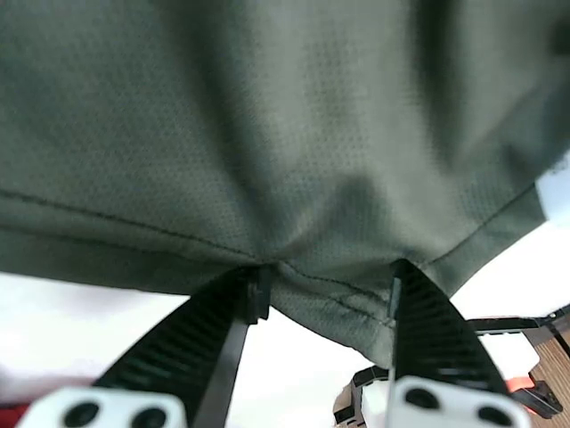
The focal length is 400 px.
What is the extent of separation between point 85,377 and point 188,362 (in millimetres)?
91

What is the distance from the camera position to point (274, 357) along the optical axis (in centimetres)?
17.4

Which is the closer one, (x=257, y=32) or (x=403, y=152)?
(x=257, y=32)

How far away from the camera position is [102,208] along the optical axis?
9.7 centimetres

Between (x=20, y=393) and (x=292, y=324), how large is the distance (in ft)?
0.342

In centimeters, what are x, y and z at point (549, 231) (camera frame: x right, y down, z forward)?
(10.8, 0.7, 16.5)

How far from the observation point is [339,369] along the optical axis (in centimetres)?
21.9

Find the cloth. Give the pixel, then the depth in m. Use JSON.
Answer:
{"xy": [285, 135], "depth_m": 0.094}

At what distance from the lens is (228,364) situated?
0.097 metres

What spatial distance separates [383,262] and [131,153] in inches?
3.27

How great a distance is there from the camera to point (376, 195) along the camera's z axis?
0.111 meters

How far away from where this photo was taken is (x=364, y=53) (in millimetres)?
87

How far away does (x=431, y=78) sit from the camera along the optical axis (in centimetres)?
10.0

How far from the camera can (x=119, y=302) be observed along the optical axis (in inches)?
4.95

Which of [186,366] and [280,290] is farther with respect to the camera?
[280,290]

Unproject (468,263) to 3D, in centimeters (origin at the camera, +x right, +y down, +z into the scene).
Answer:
(6.7, 1.7, 14.6)

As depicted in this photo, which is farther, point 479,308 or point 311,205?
point 479,308

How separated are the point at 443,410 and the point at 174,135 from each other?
7.8 centimetres
